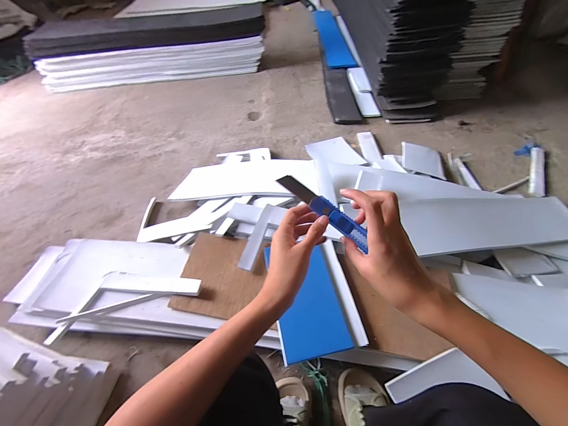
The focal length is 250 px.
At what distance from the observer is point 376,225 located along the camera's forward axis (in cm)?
25.0

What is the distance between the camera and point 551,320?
1.962 feet

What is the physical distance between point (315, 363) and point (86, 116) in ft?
5.581

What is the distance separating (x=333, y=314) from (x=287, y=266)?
15.01 inches

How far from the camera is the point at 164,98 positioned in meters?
1.476

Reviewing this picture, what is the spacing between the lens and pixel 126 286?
69.0 centimetres

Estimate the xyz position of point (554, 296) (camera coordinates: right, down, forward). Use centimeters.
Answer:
(67.9, 21.1, 62.9)

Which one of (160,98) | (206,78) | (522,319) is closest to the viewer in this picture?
(522,319)

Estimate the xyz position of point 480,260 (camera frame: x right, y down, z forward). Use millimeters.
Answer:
(573, 140, 729)

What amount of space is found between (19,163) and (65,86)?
2.357 feet

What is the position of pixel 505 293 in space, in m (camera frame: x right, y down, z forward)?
(0.588, 0.214, 0.665)

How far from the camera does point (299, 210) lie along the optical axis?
0.326m

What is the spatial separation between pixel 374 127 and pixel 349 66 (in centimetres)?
60.5

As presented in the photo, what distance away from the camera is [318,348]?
1.844 feet

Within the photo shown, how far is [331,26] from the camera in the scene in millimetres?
1948

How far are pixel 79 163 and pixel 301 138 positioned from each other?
3.389ft

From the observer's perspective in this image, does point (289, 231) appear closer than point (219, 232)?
Yes

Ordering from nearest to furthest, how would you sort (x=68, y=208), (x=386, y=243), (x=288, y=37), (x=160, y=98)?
1. (x=386, y=243)
2. (x=68, y=208)
3. (x=160, y=98)
4. (x=288, y=37)

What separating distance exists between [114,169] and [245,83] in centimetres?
90.2

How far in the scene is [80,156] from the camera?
1191 mm

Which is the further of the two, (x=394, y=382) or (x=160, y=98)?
(x=160, y=98)

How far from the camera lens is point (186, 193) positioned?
3.134 ft

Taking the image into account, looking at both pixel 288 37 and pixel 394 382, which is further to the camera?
pixel 288 37
